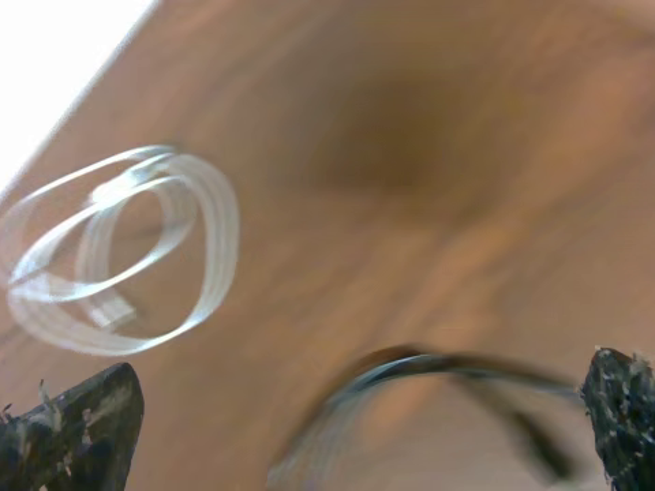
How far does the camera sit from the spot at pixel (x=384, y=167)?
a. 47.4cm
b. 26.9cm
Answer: b. 26.9cm
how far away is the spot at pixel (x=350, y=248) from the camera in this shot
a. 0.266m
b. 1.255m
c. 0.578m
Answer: a. 0.266m
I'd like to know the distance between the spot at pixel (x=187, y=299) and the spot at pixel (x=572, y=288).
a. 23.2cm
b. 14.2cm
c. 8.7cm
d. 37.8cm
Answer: a. 23.2cm
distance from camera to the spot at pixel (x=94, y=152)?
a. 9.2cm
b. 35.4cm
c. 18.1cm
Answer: b. 35.4cm
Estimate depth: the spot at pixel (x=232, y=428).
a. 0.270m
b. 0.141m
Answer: a. 0.270m
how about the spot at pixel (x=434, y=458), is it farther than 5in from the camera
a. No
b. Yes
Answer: b. Yes
